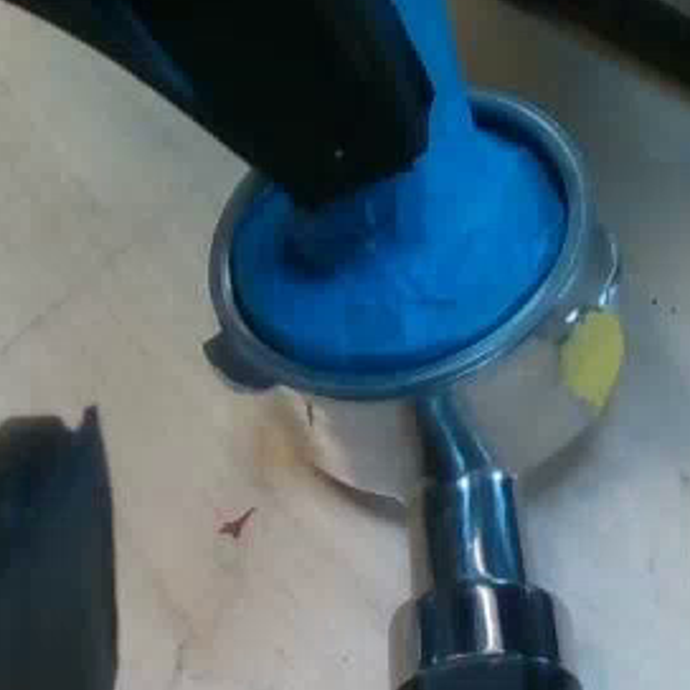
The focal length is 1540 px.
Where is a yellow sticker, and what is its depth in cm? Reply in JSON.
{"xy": [594, 351], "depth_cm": 22.5}
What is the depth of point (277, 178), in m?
0.201
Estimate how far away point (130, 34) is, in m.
0.178
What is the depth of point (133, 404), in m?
0.258
